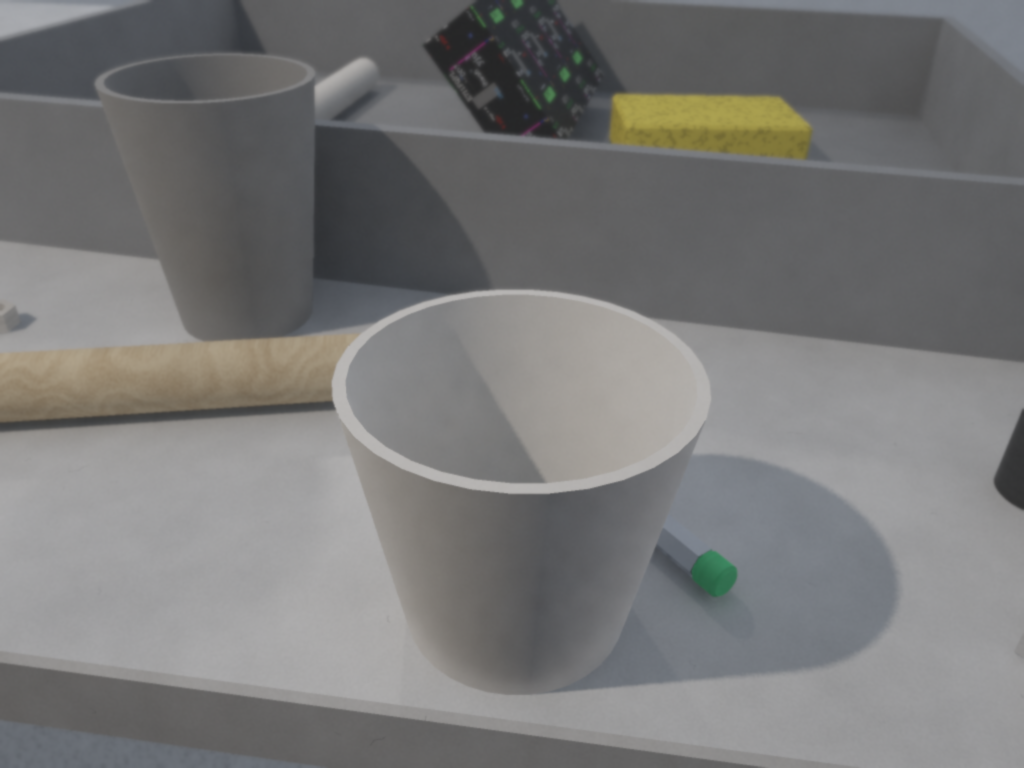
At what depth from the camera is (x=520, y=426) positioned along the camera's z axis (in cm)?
24.7

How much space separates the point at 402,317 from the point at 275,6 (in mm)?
633

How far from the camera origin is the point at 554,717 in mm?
209

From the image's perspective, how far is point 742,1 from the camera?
11.132 ft

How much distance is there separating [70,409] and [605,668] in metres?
0.207

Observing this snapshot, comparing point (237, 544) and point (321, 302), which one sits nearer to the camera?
point (237, 544)

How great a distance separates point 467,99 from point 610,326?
0.333 metres

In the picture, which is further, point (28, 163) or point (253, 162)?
point (28, 163)

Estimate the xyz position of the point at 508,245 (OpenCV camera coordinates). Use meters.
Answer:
(-0.002, -0.062, 0.381)

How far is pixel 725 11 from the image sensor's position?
2.183ft

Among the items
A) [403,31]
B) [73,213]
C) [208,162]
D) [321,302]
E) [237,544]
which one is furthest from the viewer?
[403,31]

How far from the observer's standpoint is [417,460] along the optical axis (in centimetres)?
23.5

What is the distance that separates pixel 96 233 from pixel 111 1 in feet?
13.045

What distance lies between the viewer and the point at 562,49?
599 mm

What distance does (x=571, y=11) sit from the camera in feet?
2.264

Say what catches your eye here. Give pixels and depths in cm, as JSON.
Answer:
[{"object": "box", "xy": [517, 67], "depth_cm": 50.3}]

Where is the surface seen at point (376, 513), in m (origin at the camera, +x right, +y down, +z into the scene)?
(-0.031, 0.029, 0.192)

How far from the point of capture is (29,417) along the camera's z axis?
0.988ft
